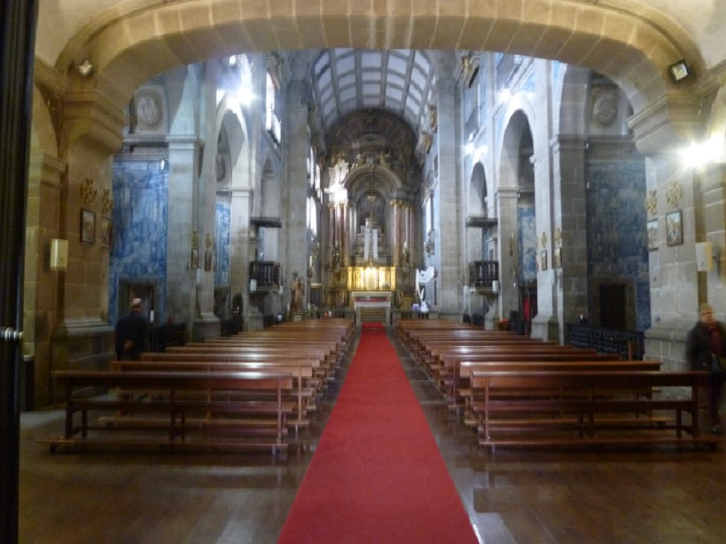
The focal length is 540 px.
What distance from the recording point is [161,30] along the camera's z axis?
6793mm

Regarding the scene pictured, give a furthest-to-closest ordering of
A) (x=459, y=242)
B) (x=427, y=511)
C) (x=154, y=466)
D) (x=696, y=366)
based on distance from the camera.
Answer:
(x=459, y=242)
(x=696, y=366)
(x=154, y=466)
(x=427, y=511)

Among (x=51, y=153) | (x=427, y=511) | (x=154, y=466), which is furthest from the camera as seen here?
(x=51, y=153)

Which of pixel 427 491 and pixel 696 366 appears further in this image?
pixel 696 366

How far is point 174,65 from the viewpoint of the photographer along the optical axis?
24.7 ft

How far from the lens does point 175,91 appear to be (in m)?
11.1

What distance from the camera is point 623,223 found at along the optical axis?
37.6 feet

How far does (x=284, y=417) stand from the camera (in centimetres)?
510

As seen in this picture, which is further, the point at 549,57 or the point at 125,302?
the point at 125,302

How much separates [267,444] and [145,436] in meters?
1.38

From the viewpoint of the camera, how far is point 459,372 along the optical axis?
6.02 meters

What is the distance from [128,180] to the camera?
38.2 ft

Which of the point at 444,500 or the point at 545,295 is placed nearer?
the point at 444,500

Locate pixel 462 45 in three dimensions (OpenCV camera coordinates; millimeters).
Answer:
(1359, -3073, 7379)

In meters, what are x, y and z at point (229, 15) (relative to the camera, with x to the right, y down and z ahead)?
(-1.65, -3.17, 6.71)

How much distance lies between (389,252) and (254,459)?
30.2m

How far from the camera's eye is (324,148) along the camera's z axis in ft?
113

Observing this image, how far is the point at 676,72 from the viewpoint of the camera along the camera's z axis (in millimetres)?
6871

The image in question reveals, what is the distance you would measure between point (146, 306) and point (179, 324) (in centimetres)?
137

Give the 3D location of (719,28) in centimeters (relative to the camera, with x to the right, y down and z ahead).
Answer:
(425, -290, 647)

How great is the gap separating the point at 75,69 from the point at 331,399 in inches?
206

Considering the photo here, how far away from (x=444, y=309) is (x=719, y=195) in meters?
15.9

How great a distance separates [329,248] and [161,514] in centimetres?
3091
